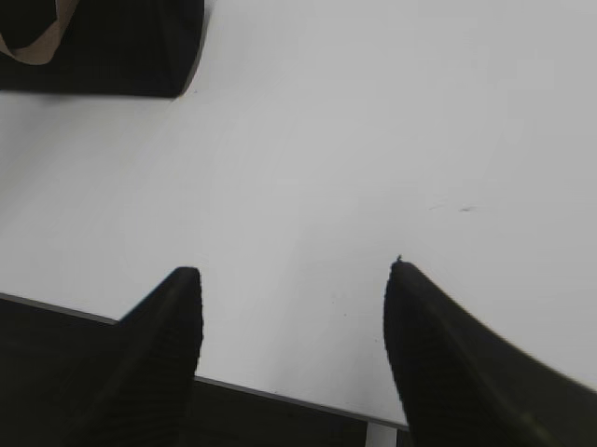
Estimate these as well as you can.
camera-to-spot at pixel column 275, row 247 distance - 28 centimeters.
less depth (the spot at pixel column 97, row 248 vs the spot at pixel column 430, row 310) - The spot at pixel column 430, row 310.
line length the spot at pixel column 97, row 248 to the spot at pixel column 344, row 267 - 16 centimeters.
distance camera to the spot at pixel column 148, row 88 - 34 centimeters.
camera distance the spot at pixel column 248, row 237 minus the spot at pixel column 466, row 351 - 20 centimeters.
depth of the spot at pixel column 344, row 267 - 27 centimeters.
